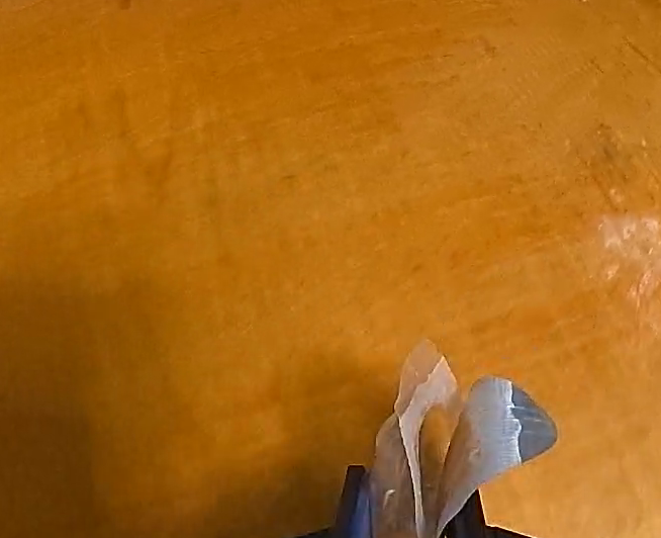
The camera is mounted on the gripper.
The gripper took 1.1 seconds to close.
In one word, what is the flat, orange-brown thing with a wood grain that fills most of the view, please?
Table
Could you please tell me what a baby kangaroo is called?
A baby kangaroo is called a joey.
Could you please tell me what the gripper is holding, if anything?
The gripper is holding a thin, translucent piece of what looks like plastic film.
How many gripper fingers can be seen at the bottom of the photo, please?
Two fingers
Which is closer to the camera if you compare point x=252, y=96 and point x=87, y=453?
Point x=87, y=453, by the look of it.
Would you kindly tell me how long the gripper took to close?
The gripper took 1.1 seconds to close.
